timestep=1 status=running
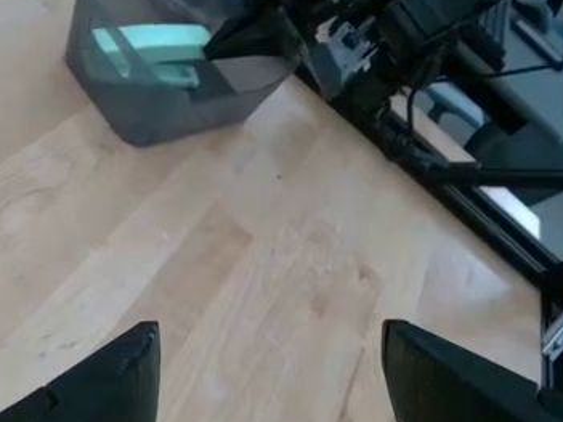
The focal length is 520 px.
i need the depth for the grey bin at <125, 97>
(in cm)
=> 41.5 cm
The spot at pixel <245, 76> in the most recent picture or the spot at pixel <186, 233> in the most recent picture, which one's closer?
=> The spot at pixel <186, 233> in the most recent picture
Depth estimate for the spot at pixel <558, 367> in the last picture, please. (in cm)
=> 76.4 cm
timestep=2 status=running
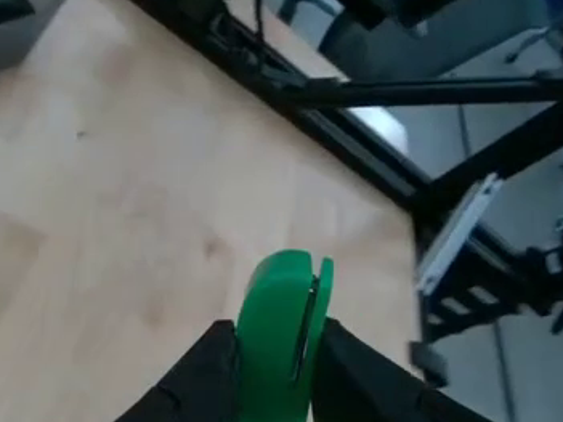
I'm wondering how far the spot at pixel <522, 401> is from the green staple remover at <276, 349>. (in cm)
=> 256.5 cm
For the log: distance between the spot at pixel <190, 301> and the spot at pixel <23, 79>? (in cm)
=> 20.1 cm
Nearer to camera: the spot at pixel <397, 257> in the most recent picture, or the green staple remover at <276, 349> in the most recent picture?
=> The green staple remover at <276, 349> in the most recent picture
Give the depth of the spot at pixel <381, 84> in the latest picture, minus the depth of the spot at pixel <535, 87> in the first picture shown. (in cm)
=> -45.1 cm
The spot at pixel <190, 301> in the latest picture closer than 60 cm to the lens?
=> Yes
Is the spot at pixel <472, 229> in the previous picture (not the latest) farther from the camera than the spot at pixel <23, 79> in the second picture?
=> Yes
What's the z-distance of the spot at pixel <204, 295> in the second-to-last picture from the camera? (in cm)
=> 40.5 cm
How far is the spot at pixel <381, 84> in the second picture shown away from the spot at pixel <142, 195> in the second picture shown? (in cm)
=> 29.0 cm
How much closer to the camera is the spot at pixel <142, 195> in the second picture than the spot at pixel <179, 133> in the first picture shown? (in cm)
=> 8.8 cm
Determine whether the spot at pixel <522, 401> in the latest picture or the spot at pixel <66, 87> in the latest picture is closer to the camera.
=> The spot at pixel <66, 87> in the latest picture
